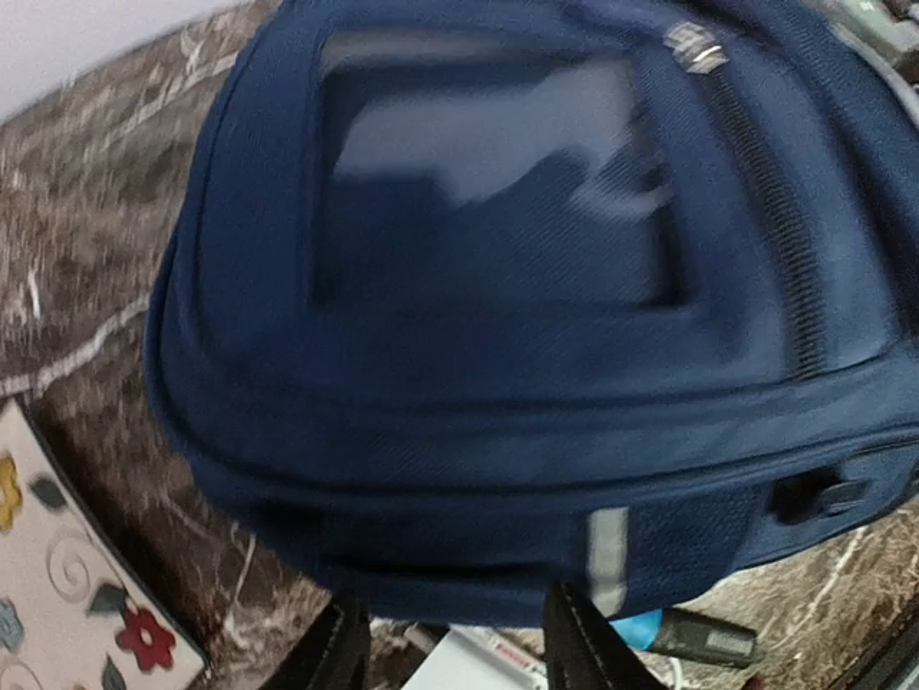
The separation between the fingertips and the bag at (537, 293) measures 7 cm.
Projected onto the approach axis, the distance from the fingertips to the zip slider at (697, 49) comes to 8 cm.
The lateral shift required before the jaws line up with the zip slider at (697, 49) is 7 cm to the right.
